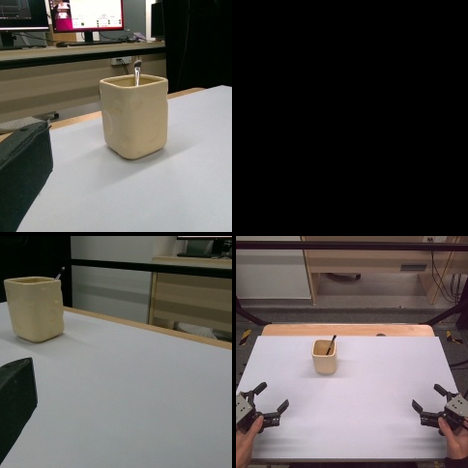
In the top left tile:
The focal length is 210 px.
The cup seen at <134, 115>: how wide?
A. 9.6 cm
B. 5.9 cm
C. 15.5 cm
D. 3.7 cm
A.

